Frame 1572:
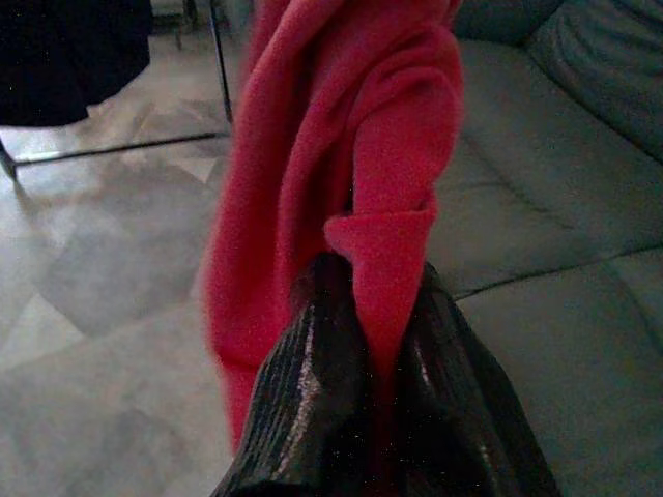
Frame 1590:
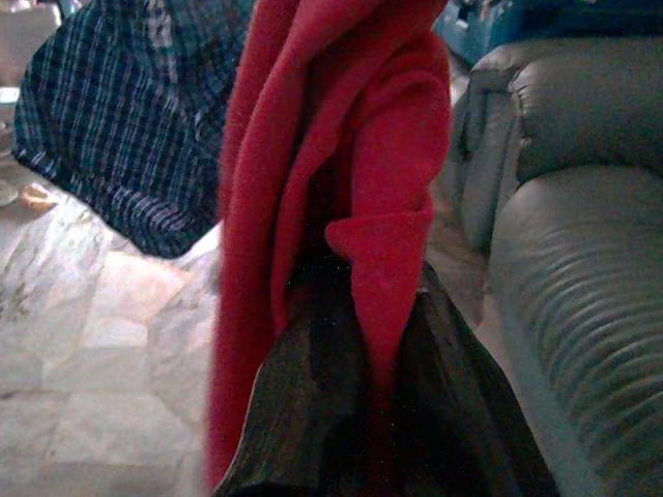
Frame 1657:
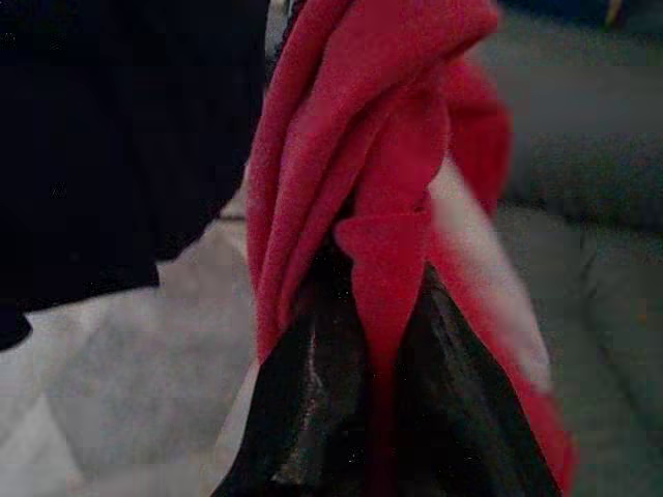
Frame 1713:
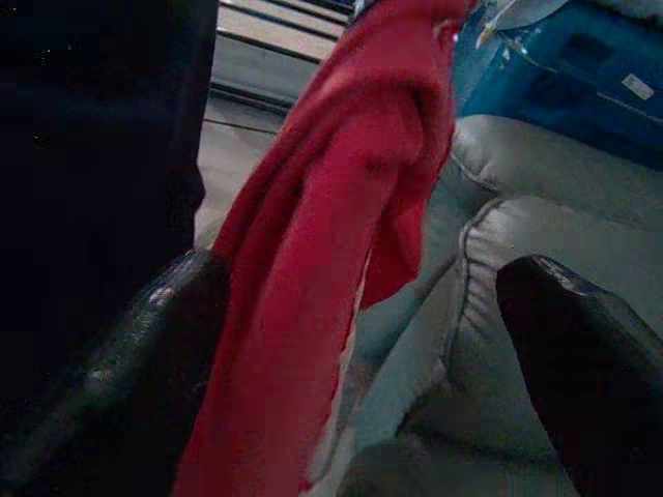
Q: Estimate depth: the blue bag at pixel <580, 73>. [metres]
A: Roughly 0.486m
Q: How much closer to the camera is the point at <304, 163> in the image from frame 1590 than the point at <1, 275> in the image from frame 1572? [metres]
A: 0.699m
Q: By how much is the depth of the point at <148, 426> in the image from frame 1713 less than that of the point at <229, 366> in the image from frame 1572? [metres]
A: 0.049m
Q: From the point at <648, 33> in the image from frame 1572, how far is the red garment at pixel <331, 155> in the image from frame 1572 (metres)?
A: Roughly 0.700m
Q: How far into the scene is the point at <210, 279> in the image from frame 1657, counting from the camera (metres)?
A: Roughly 0.809m
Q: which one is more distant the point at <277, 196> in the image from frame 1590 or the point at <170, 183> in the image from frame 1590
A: The point at <170, 183> in the image from frame 1590
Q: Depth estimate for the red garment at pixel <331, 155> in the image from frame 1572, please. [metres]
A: Roughly 0.082m
